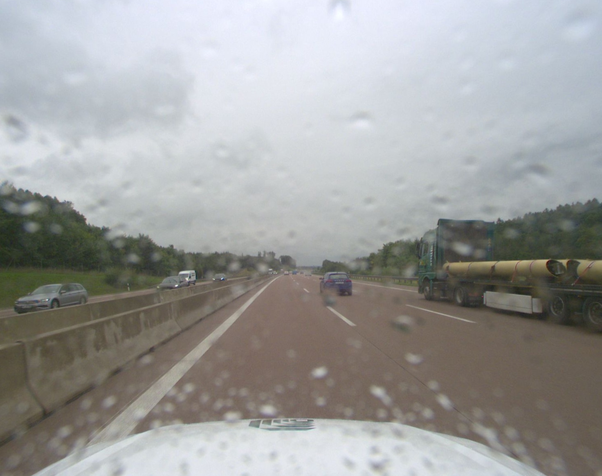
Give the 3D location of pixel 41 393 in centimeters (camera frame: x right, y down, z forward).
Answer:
(-283, 166, 402)

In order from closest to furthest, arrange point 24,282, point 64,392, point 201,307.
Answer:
point 64,392 → point 201,307 → point 24,282

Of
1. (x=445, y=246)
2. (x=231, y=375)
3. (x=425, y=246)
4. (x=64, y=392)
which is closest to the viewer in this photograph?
(x=64, y=392)

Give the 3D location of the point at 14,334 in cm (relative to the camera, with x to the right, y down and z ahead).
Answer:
(-534, 177, 694)

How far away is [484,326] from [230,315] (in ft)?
26.7

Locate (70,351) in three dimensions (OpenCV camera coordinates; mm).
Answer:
(-3020, 1461, 4885)

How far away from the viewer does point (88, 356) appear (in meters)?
5.40

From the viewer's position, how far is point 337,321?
38.7 feet

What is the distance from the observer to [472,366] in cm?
625

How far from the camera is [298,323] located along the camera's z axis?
11673 mm

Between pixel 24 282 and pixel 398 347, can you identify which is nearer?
pixel 398 347

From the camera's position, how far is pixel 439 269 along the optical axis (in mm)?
18808

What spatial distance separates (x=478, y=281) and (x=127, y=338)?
41.9 ft

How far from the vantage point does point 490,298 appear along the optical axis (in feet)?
48.4

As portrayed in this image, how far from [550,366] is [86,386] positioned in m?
6.78

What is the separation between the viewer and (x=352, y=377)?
5.55 meters

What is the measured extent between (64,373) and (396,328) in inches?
312

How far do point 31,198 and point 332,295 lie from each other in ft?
201

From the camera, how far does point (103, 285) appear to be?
186 ft

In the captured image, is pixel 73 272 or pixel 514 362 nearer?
pixel 514 362

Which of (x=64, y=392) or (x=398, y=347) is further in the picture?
(x=398, y=347)

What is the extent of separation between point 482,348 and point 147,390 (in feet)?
20.4

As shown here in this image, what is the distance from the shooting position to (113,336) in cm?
623
